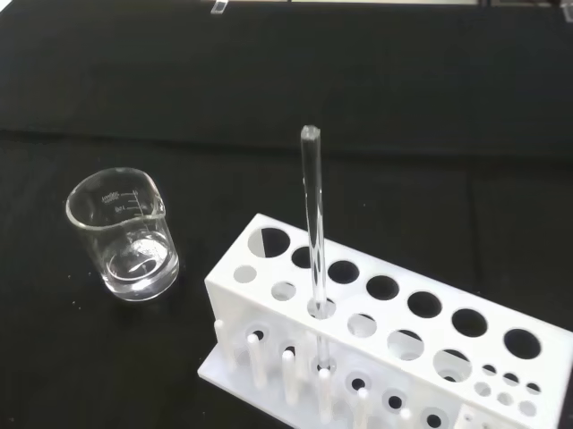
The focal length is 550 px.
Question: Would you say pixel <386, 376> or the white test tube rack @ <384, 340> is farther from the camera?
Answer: Pixel <386, 376> is the farther one.

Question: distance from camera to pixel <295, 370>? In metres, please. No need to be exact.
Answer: Close to 0.37 metres.

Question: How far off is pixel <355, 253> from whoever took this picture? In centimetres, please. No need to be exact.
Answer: I'd say 38 centimetres.

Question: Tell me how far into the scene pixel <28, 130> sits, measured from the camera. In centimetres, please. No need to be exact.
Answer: 65 centimetres, roughly.

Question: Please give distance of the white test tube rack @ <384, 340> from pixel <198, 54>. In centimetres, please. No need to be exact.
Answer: roughly 53 centimetres

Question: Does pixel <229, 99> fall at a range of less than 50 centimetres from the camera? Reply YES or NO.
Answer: NO

